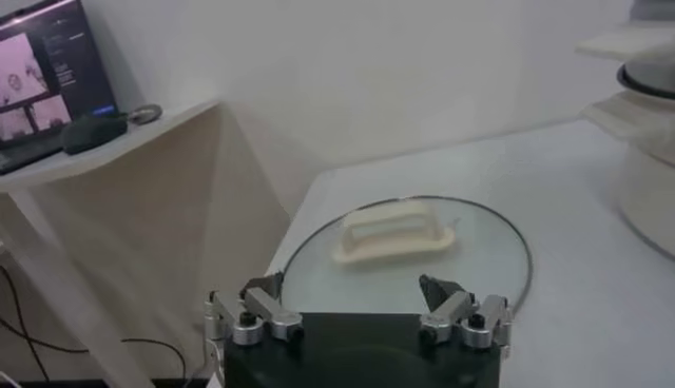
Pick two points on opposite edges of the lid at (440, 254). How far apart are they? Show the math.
Physical size ≈ 28.0 cm
Opposite edges: (294, 254), (529, 254)
Size in pixels = 529 − 294 = 235 px
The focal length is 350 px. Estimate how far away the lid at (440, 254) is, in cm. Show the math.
Distance from the camera = focal length × physical size / size in pixels = 350 × 28.0 / 235 = 41.7 cm
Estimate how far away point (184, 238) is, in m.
0.92
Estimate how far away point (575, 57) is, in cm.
56.0
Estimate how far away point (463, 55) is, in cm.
59.3
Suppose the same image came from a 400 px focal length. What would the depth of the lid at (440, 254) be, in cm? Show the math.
Distance from the camera = focal length × physical size / size in pixels = 400 × 28.0 / 235 = 47.7 cm
